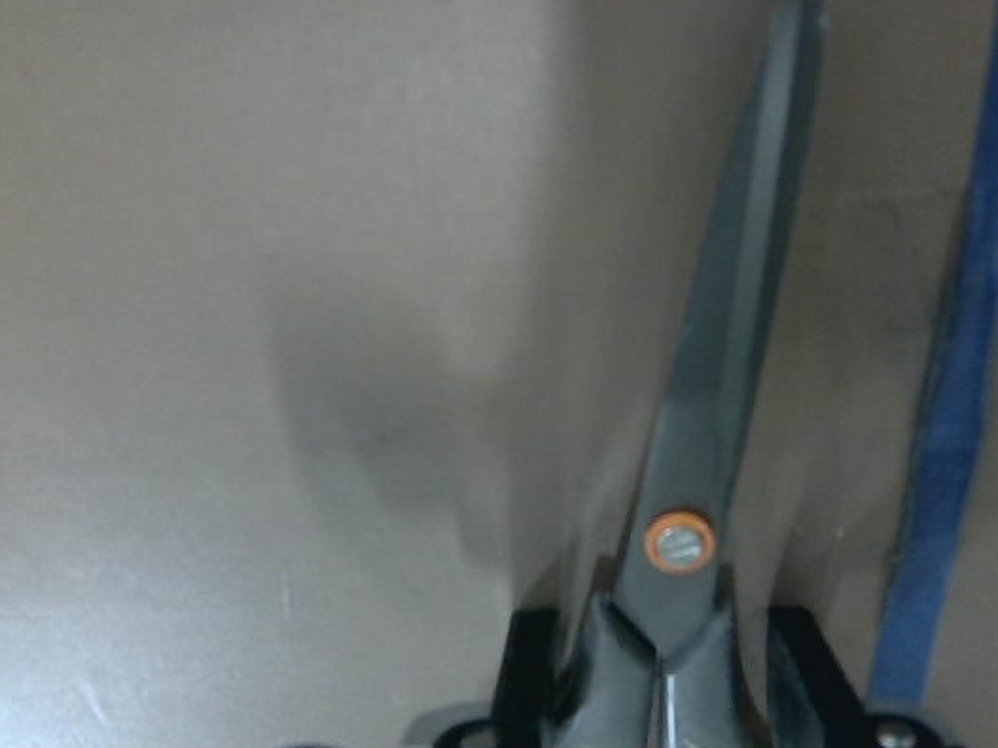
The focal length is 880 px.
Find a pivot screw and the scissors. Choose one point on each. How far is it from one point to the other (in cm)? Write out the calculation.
Pivot screw: pixel (682, 546), depth: about 13.5 cm
Scissors: pixel (726, 328), depth: about 12.3 cm
Offset in the image plane: about 3.4 cm
Depth offset = 13.5 - 12.3 = 1.2 cm
Straight-line distance = sqrt(offset in the image plane^2 + depth offset^2) = sqrt(3.4^2 + 1.2^2) = 3.6 cm
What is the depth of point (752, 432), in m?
0.135
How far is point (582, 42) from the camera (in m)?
0.109
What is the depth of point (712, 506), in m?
0.134
